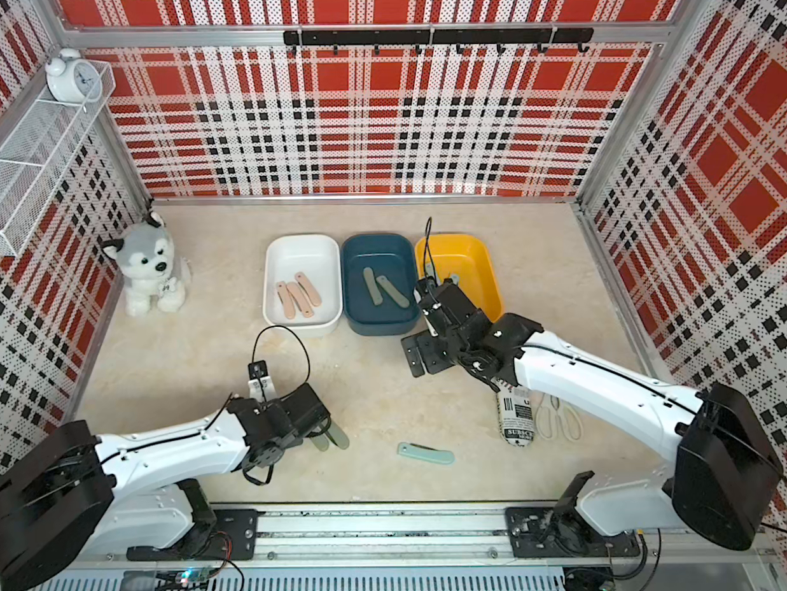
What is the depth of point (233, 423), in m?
0.59
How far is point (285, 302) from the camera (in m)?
1.03
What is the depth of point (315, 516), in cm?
77.5
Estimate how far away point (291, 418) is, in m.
0.66
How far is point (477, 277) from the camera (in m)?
1.08
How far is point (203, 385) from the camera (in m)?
0.93
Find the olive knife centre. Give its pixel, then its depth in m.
(369, 274), 1.076 m
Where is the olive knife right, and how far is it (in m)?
(402, 300), 1.032 m
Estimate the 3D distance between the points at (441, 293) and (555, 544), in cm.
45.7
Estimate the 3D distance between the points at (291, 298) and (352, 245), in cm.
18.3
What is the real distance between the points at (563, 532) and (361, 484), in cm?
31.6
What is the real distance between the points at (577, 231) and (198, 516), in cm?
104.4
